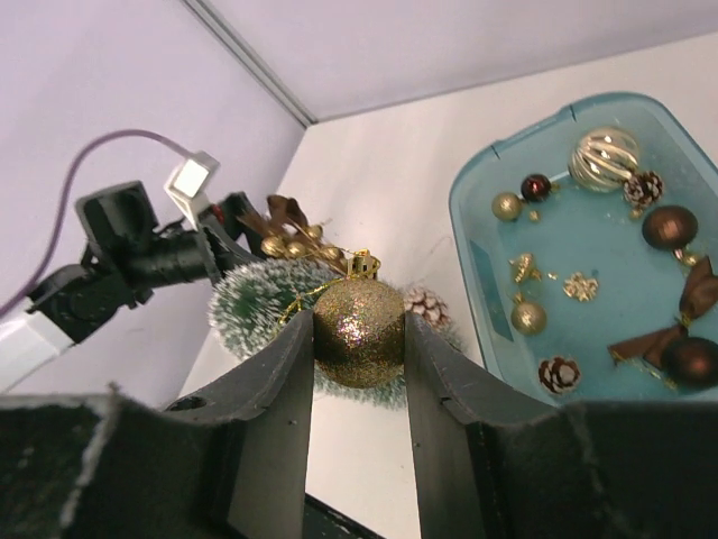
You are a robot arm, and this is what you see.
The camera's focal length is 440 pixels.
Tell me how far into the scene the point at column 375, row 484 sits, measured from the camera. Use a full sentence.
The distance from the camera to the point at column 375, row 484 is 0.532 m.
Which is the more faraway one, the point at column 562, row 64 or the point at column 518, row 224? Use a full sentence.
Of the point at column 562, row 64 and the point at column 518, row 224, the camera is farther from the point at column 562, row 64.
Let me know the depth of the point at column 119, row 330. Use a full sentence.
The point at column 119, row 330 lies at roughly 0.806 m from the camera.
